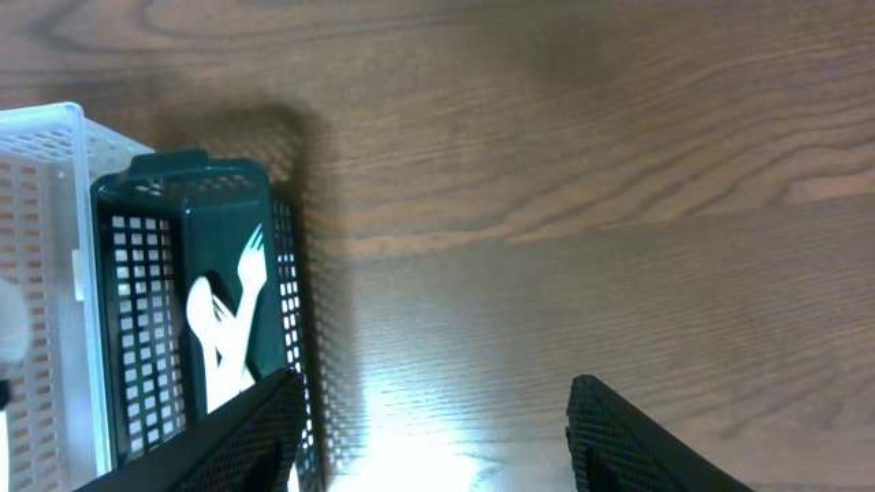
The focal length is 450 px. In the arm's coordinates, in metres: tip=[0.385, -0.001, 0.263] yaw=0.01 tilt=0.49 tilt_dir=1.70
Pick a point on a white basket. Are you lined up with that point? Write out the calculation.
White basket: pixel (62, 151)
Spot straight below the gripper: (456, 306)
Error right in the picture ~ -0.319 m
Error up in the picture ~ 0.125 m
Picture right, in the arm's axes = (cos(yaw), sin(yaw)) = (cos(0.01), sin(0.01)) = (1.000, 0.010)
Picture up, in the arm's axes = (-sin(yaw), cos(yaw)) = (-0.010, 1.000)
Move = error right * picture right + error up * picture up = -0.319 * (1.000, 0.010) + 0.125 * (-0.010, 1.000) = (-0.320, 0.122) m
Goal = tip + move = (0.385, -0.001) + (-0.320, 0.122) = (0.065, 0.121) m
Distance to move = sqrt((-0.320)**2 + 0.122**2) = 0.342 m
Lined up (within 0.02 m)? 0.342 >= 0.02, so no
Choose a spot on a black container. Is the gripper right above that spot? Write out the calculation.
Black container: pixel (181, 209)
Spot straight below the gripper: (456, 306)
Error right in the picture ~ -0.232 m
Error up in the picture ~ 0.079 m
Picture right, in the arm's axes = (cos(yaw), sin(yaw)) = (cos(0.01), sin(0.01)) = (1.000, 0.010)
Picture up, in the arm's axes = (-sin(yaw), cos(yaw)) = (-0.010, 1.000)
Move = error right * picture right + error up * picture up = -0.232 * (1.000, 0.010) + 0.079 * (-0.010, 1.000) = (-0.233, 0.077) m
Goal = tip + move = (0.385, -0.001) + (-0.233, 0.077) = (0.152, 0.076) m
Distance to move = sqrt((-0.233)**2 + 0.077**2) = 0.245 m
Lined up (within 0.02 m)? 0.245 >= 0.02, so no
